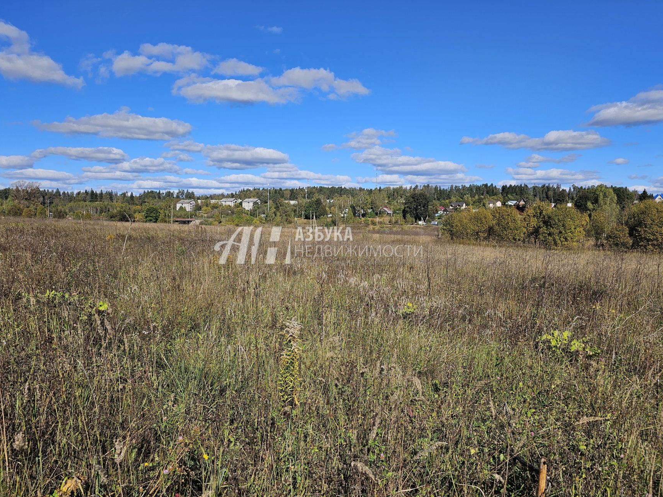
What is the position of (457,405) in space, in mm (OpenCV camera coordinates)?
(916, 1154, 2704)

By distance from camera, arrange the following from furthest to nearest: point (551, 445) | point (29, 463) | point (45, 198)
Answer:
point (45, 198), point (551, 445), point (29, 463)

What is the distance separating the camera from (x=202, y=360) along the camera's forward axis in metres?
3.22

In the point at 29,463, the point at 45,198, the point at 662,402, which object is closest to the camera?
the point at 29,463

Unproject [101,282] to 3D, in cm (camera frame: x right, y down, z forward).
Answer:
(-326, 48, 503)

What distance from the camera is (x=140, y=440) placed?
1.94m

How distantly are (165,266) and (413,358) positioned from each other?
494cm

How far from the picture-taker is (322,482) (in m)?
1.77

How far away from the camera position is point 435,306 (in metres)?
5.37

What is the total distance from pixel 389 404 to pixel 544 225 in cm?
2702

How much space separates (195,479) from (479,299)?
5.12 meters

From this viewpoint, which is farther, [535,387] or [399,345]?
[399,345]

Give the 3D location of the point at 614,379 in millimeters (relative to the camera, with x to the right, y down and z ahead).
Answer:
(2523, 1171, 3351)

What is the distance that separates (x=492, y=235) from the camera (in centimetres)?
2971

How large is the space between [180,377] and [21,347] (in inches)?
47.5

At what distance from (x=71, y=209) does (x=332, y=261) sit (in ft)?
279

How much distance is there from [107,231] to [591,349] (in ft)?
50.6

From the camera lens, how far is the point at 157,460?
1.79 metres

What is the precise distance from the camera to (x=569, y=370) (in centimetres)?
328

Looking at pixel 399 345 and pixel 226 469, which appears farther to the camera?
pixel 399 345

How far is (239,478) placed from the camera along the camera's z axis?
5.73ft

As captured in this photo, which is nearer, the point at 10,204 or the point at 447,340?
the point at 447,340

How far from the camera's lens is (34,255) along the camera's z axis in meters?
5.90
